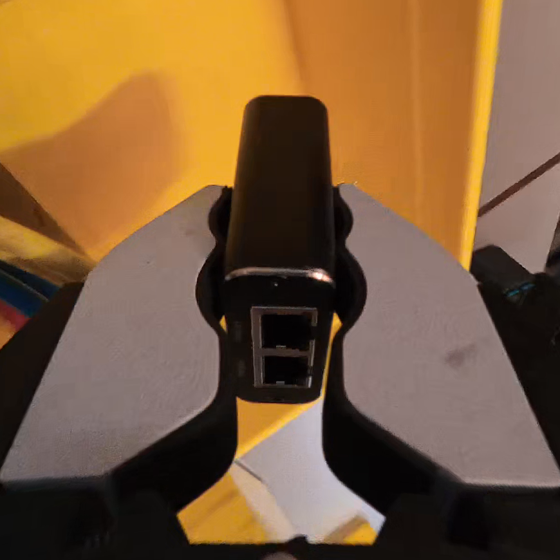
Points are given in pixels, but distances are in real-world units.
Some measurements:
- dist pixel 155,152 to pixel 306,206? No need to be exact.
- approximately 6 inches
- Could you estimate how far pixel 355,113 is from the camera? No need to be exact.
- approximately 9 inches
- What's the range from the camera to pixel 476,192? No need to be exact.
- approximately 7 inches
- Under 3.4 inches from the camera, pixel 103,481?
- yes
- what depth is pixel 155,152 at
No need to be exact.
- approximately 9 inches
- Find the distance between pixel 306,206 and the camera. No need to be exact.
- approximately 4 inches
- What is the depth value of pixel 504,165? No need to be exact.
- approximately 16 inches
